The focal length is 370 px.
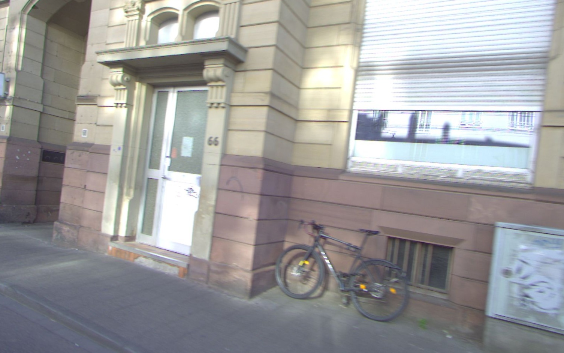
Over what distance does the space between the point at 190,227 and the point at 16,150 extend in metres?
5.27

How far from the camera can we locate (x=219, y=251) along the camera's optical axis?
4.93 meters

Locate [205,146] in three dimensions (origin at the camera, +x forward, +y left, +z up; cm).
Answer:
(516, 108, 40)

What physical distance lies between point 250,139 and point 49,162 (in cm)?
637

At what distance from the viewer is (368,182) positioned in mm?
5254

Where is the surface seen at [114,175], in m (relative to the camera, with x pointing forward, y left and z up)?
(5.97, 2.78, 0.02)

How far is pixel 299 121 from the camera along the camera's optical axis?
18.4 feet

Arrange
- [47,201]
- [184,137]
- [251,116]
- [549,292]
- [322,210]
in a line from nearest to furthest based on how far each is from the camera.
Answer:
[549,292] < [251,116] < [322,210] < [184,137] < [47,201]

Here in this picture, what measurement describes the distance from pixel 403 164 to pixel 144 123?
164 inches

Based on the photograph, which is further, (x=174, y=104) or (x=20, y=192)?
(x=20, y=192)

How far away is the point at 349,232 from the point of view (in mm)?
5102

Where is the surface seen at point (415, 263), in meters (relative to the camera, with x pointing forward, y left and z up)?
(4.95, -1.74, -1.11)

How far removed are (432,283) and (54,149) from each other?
8.74m

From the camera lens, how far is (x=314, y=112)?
5.59 meters

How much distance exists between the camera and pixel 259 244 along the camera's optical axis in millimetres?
4865

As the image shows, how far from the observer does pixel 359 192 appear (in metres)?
5.09

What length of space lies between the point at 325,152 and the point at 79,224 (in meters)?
4.46

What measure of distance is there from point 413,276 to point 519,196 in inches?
60.6

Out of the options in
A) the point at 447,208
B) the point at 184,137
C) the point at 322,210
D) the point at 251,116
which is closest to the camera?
the point at 447,208

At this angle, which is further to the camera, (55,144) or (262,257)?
(55,144)

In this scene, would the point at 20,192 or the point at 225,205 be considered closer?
the point at 225,205

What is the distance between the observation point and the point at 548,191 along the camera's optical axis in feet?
14.0

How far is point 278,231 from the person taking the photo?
17.4 ft
